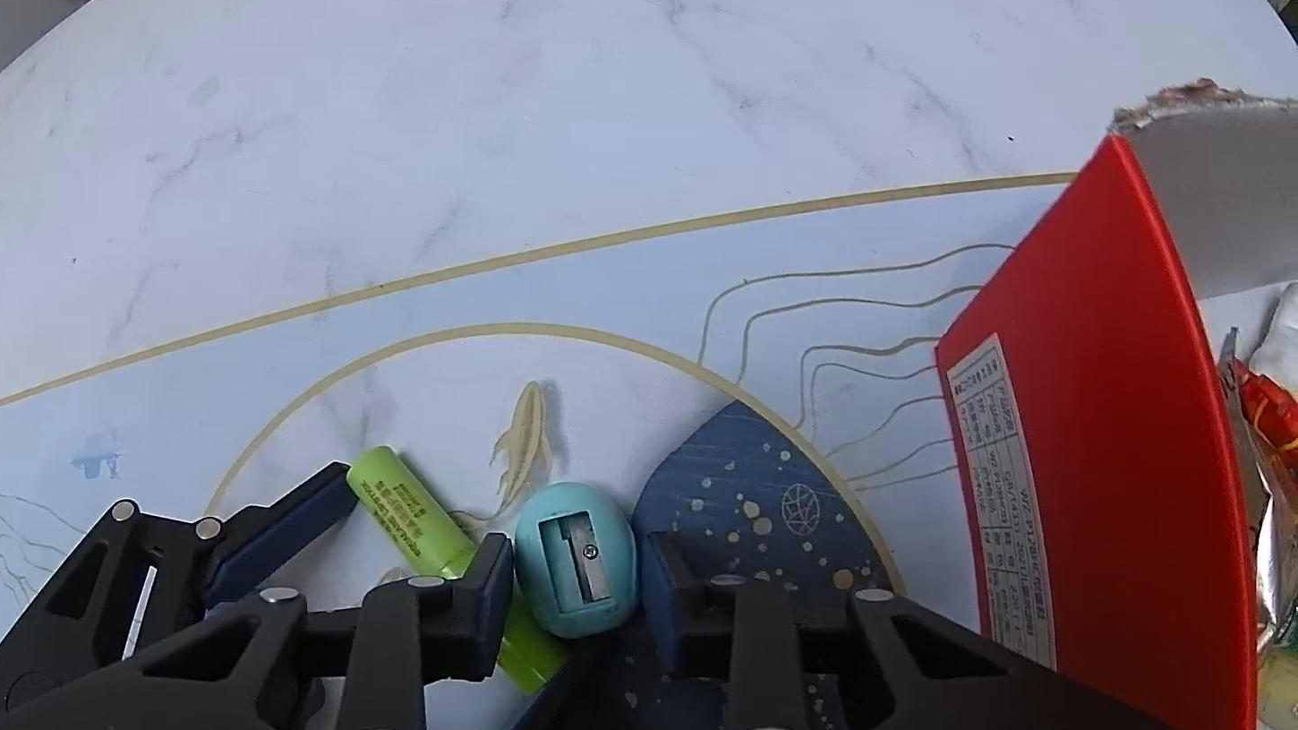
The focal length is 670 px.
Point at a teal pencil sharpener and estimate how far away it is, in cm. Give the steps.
Position in the image: (574, 546)
Opposite edges: (576, 484), (576, 638)
Apparent size = 638 - 484 = 154 px
Actual size ~ 3.5 cm
Depth = focal length * actual size / apparent size = 670 * 3.5 / 154 = 15.2 cm
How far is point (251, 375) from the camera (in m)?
0.217
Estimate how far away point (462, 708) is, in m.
0.174
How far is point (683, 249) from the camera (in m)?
0.191
